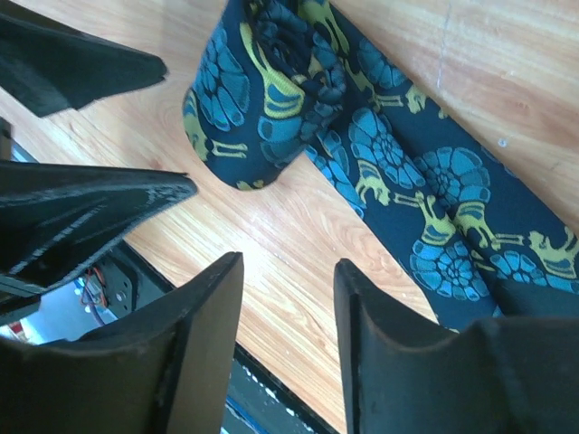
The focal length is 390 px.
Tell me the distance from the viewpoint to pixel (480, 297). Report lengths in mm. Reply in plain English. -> Pixel (480, 297) is at a depth of 169 millimetres.
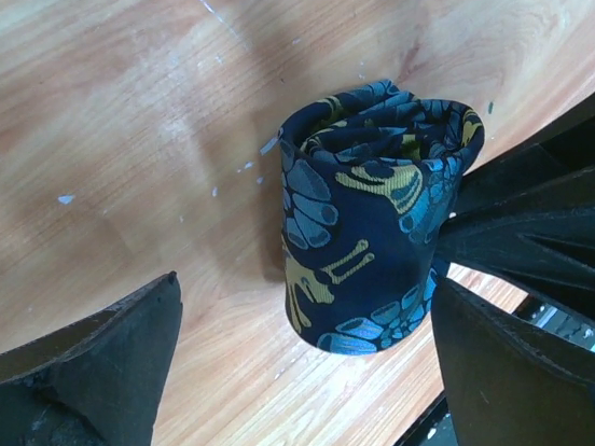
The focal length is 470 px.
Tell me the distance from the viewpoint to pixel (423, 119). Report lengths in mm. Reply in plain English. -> Pixel (423, 119) is at a depth of 179 millimetres.
